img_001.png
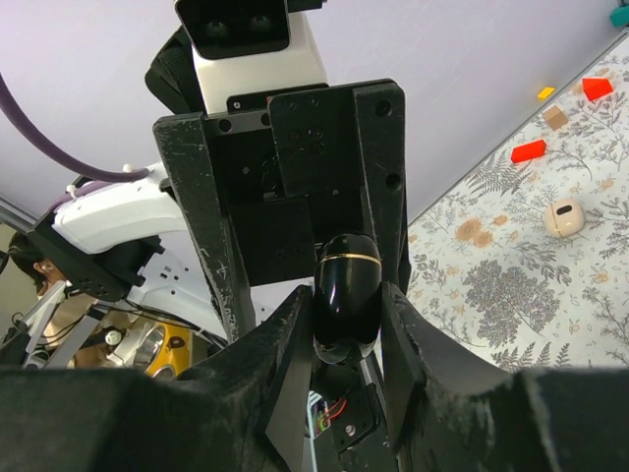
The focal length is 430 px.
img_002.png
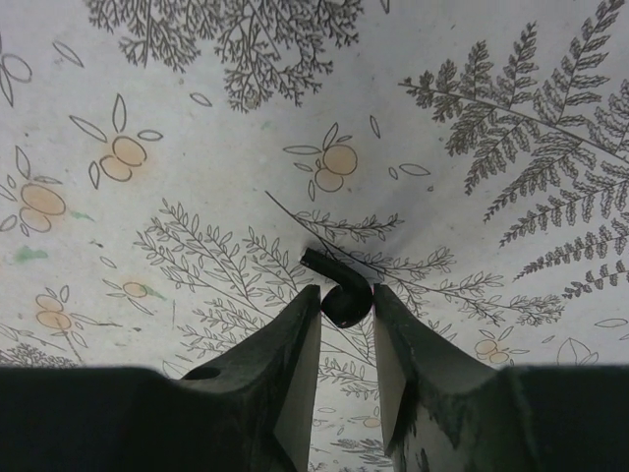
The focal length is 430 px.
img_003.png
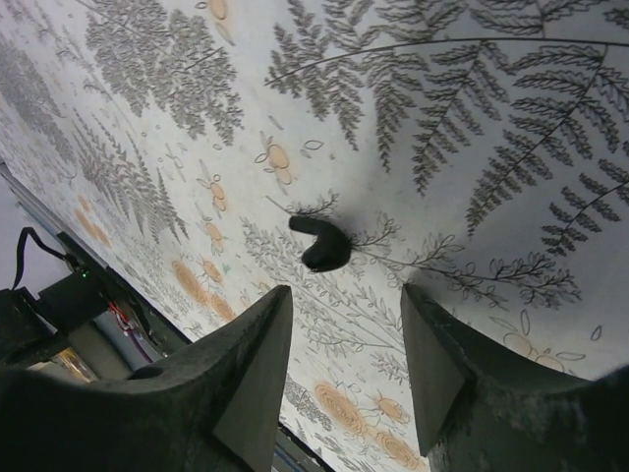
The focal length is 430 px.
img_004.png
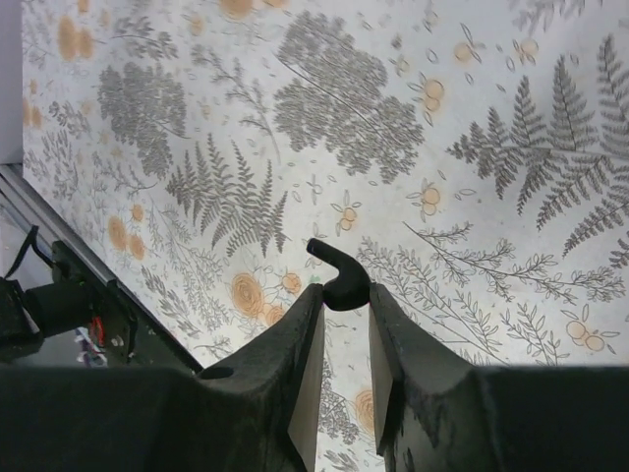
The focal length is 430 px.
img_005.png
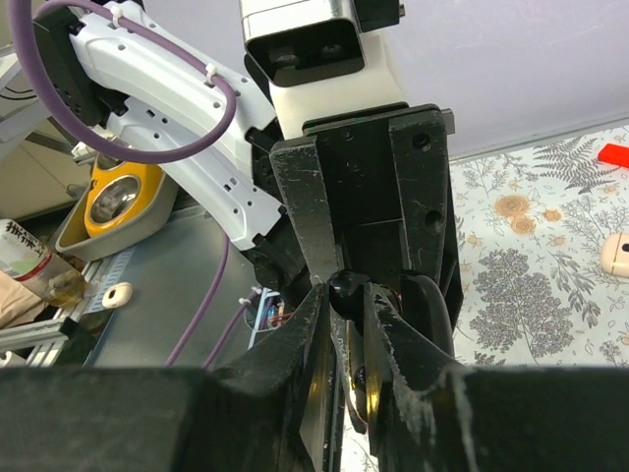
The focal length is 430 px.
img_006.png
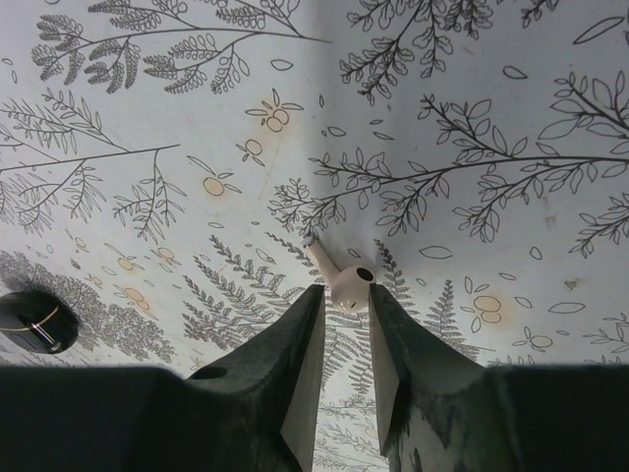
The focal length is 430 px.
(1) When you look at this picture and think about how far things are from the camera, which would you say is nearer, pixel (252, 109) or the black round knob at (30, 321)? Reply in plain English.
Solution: Pixel (252, 109) sits closer.
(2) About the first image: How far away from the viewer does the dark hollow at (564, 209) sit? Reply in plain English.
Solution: I'd say 51.1 cm.
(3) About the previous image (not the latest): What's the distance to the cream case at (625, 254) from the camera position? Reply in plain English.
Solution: Roughly 42.9 cm.
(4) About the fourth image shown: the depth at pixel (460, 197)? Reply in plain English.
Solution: Roughly 23.6 cm from the viewpoint.
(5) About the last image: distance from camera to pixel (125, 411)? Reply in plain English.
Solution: It's about 3.3 cm away.
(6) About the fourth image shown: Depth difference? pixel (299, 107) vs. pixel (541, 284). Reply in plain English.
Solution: It's 8.4 cm deeper.
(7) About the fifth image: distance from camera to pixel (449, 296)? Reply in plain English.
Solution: That's 20.8 cm.
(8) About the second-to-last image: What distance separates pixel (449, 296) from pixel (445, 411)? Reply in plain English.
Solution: Looks like 18.2 cm.
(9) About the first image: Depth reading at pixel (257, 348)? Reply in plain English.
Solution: It's about 8.8 cm away.
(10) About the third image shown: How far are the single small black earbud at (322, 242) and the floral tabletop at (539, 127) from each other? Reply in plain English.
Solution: Close to 8.6 cm.
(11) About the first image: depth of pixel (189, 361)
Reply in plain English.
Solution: I'd say 96.4 cm.
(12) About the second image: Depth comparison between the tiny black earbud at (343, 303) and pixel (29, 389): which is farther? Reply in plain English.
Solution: The tiny black earbud at (343, 303) is the more distant one.
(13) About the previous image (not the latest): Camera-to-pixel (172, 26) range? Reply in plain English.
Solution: Estimated at 66.7 cm.
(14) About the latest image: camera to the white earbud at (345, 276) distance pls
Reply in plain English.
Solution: Looks like 15.2 cm.
